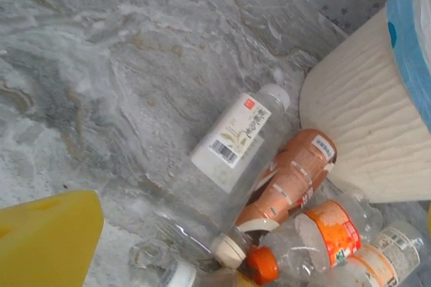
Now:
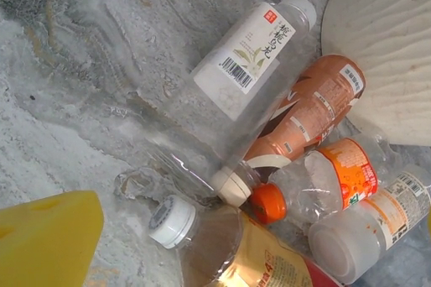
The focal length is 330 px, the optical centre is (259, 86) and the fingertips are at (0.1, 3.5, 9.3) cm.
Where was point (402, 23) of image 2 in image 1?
[355, 98]
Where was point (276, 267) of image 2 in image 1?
out of view
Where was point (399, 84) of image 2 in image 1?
[363, 147]
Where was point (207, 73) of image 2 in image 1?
[201, 154]
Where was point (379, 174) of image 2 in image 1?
[363, 230]
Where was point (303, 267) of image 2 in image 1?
out of view
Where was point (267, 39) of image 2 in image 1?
[247, 122]
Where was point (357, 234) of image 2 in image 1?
out of view
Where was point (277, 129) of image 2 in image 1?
[263, 196]
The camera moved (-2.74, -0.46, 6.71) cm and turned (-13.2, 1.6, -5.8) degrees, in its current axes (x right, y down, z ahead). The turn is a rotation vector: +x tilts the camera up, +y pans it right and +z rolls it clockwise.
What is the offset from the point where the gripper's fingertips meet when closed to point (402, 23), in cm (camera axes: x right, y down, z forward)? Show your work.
Match in image 1: (355, 98)
Lens distortion: small
With the camera's turn undone = (355, 98) rotated by (13.2, -1.6, 5.8) degrees = (349, 31)
Shift in x = 349 − 402 = -53 px
Pixels from centre = 349 − 259 = 90 px
Depth = (focal length × move right − pixels from centre × move ahead) / shift = (330 × (-2.74) − 90 × 6.71) / (-53) = (-904.2 − 603.9) / (-53) = -1508.1 / (-53) = 28.5 cm
Right of the camera = (x − centre x) × depth / focal length = (402 − 259) × 28.5 / 330 = 12.3 cm
Down from the camera = (y − centre y) × depth / focal length = (23 − 86) × 28.5 / 330 = -5.4 cm
From the fingertips = (right, down, depth) − fingertips = (12.3, -5.4, 28.5) − (0.1, 3.5, 9.3) = (12.2, -8.9, 19.2) cm
Between the fingers? no
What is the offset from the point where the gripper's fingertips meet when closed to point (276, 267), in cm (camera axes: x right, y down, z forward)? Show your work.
Match in image 1: out of view, so can't triangulate
Depth by eye ≈ 22.4 cm
Right of the camera = (x − centre x) × depth / focal length = (276 − 259) × 22.4 / 330 = 1.2 cm
Down from the camera = (y − centre y) × depth / focal length = (267 − 86) × 22.4 / 330 = 12.3 cm
From the fingertips = (right, down, depth) − fingertips = (1.2, 12.3, 22.4) − (0.1, 3.5, 9.3) = (1.1, 8.8, 13.1) cm
Between the fingers? no
